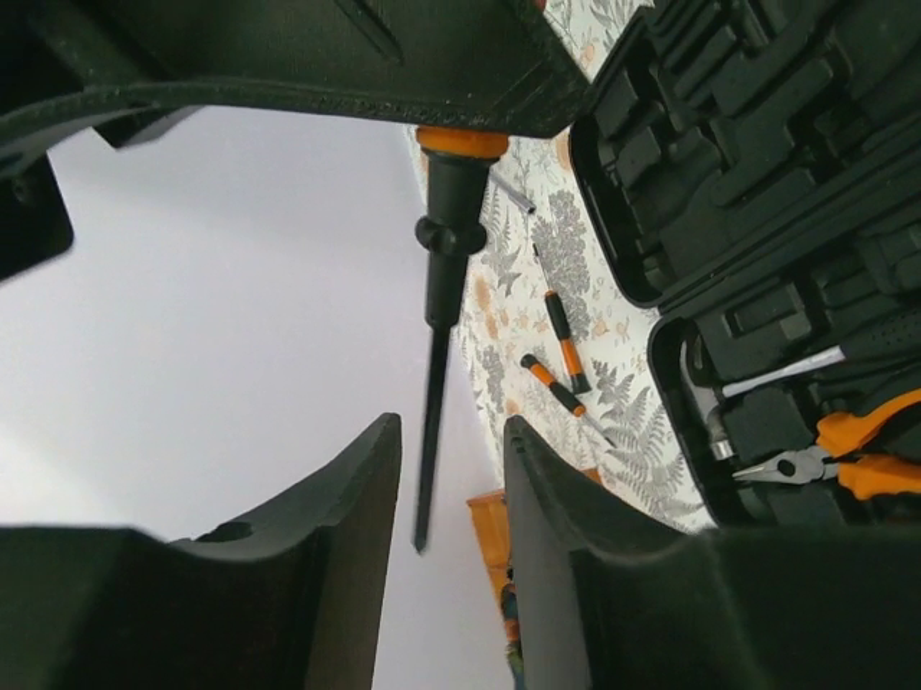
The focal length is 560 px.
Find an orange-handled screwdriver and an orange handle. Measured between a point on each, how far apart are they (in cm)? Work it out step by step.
Orange-handled screwdriver: at (551, 298), depth ~ 49.8 cm
Orange handle: at (878, 475), depth ~ 24.0 cm
Gap in the image plane ~ 14.4 cm
Depth gap = 49.8 - 24.0 = 25.8 cm
Total distance = sqrt(gap in the image plane**2 + depth gap**2) = sqrt(14.4**2 + 25.8**2) = 29.5 cm
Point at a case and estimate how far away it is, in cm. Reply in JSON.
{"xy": [746, 143], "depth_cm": 26.7}
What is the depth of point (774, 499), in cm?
29.3
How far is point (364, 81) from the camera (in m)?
0.10
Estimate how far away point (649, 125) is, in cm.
32.3
